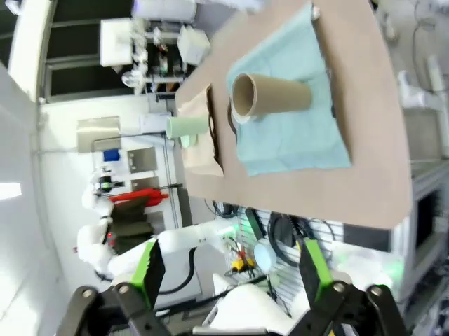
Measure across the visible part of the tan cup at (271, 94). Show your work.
True size ≈ 7.0 cm
Endpoints: (271, 77), (271, 113)
Size in pixels = 113 - 77 = 36 px
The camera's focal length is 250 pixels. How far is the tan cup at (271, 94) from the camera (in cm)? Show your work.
Depth = focal length × true size / size in pixels = 250 × 7.0 / 36 = 48.6 cm
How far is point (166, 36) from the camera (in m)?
2.998
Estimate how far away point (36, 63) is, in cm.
329.9
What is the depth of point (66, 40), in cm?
370.3
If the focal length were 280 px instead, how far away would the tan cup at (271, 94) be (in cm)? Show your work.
Depth = focal length × true size / size in pixels = 280 × 7.0 / 36 = 54.4 cm
